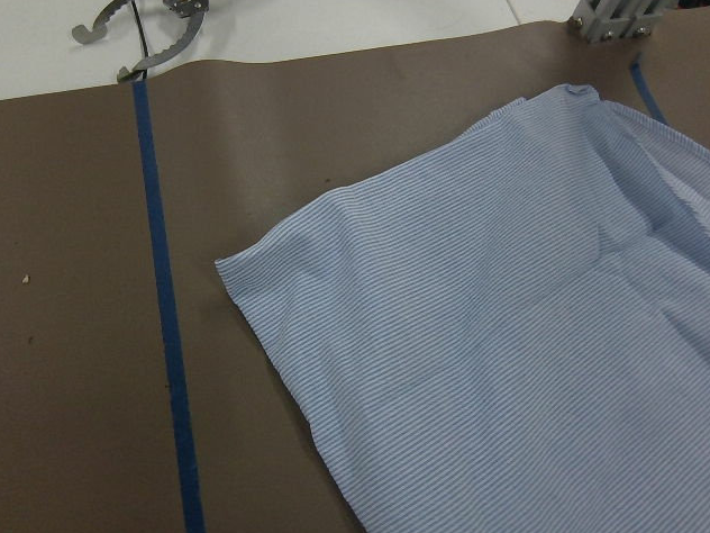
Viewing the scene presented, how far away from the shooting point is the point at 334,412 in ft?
1.011

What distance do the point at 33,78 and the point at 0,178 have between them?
220 mm

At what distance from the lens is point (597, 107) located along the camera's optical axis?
420mm

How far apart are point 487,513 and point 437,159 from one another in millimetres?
236

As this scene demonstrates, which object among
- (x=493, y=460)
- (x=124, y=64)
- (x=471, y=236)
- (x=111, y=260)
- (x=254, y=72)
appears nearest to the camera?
(x=493, y=460)

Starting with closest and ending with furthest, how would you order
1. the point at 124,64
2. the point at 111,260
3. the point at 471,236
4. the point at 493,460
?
1. the point at 493,460
2. the point at 111,260
3. the point at 471,236
4. the point at 124,64

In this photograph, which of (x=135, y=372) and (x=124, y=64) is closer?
(x=135, y=372)

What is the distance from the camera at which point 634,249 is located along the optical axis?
37.0cm

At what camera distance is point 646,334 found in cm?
34.4

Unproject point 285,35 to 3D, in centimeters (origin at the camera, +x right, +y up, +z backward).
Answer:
(-7.5, 25.1, -57.0)

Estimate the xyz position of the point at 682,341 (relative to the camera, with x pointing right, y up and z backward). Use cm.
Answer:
(21.6, -4.9, -34.4)

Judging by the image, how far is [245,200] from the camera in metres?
0.364

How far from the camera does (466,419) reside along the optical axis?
1.024ft

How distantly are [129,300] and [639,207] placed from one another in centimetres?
36.2

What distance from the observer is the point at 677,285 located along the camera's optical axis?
361 millimetres

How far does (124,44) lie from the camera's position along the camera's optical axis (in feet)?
1.786

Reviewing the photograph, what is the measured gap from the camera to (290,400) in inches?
12.21

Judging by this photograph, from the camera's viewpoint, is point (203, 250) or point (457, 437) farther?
point (203, 250)

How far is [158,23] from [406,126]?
13.10 inches

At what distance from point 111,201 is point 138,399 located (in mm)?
138

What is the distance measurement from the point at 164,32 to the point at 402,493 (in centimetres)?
51.3

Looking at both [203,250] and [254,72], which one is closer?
[203,250]

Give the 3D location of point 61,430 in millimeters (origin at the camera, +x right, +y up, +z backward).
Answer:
(-166, -92, -294)
